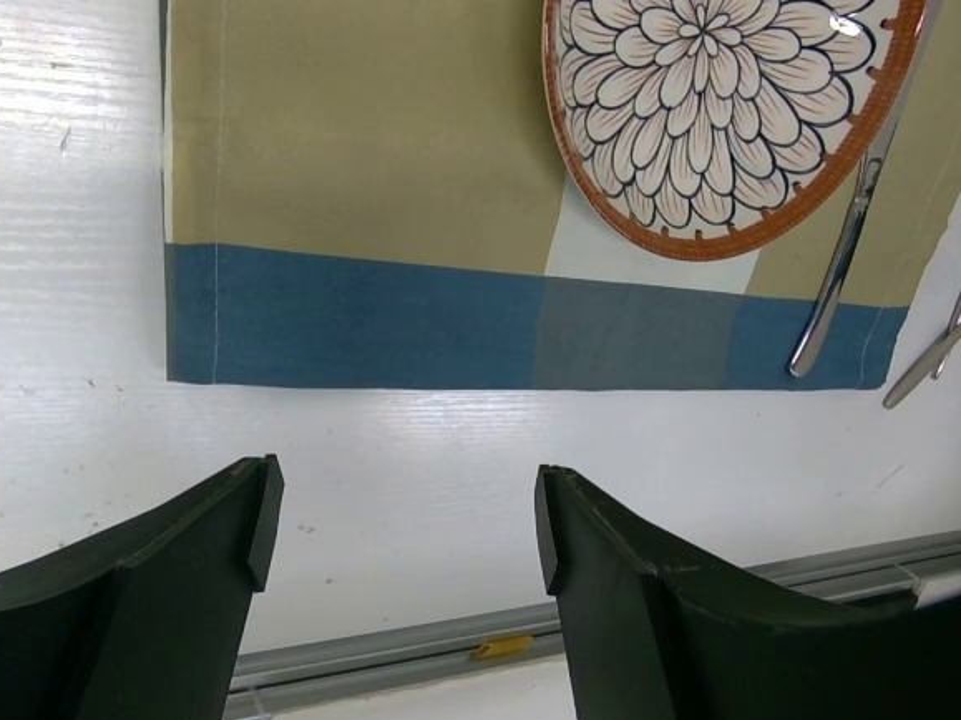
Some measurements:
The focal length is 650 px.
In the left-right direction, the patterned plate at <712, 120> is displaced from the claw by 15 cm to the right.
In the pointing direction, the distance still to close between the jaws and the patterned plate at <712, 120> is 24 cm.
